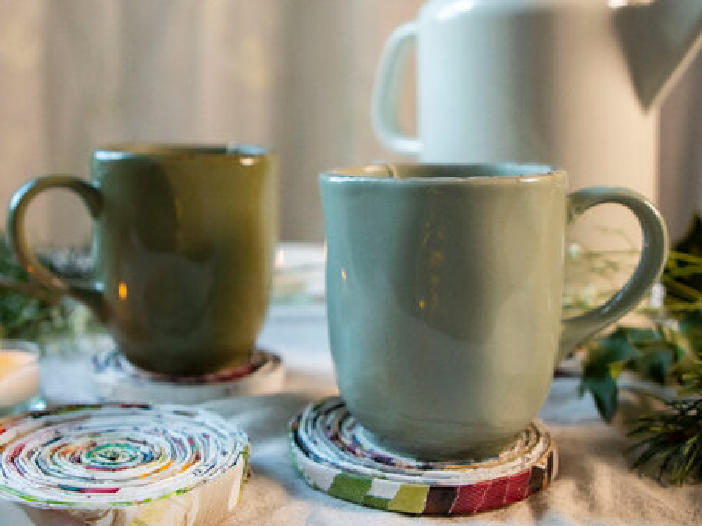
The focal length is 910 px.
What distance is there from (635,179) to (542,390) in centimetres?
26

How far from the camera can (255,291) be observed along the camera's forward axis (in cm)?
60

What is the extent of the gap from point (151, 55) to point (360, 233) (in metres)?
1.04

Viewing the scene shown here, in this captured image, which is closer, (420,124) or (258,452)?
(258,452)

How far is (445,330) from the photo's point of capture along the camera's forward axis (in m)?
0.43

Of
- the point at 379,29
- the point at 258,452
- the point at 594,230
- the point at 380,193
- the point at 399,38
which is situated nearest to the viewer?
the point at 380,193

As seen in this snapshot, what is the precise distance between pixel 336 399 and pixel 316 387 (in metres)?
0.09

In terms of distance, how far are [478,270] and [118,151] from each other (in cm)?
26

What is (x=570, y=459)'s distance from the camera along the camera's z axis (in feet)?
1.67

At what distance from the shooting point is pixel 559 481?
480 mm

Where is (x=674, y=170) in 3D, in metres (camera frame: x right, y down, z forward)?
(0.49, -0.14, 1.40)

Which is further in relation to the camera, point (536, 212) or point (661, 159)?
point (661, 159)

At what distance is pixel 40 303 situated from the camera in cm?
72

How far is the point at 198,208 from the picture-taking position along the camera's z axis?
566 mm

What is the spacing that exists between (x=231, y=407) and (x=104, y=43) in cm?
97

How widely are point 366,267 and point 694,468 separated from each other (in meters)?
0.21

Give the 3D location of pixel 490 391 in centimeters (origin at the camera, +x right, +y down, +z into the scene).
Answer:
(7, 6, 44)

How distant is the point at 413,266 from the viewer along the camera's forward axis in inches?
17.0

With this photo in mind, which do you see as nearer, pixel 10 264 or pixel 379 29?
pixel 10 264

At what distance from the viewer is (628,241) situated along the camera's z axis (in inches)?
26.3

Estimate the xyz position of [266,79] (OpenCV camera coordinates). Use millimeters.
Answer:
(-131, -284, 1406)

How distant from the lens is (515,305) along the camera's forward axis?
439 mm

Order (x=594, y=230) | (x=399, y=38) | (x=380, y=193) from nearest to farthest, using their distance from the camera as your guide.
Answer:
1. (x=380, y=193)
2. (x=594, y=230)
3. (x=399, y=38)
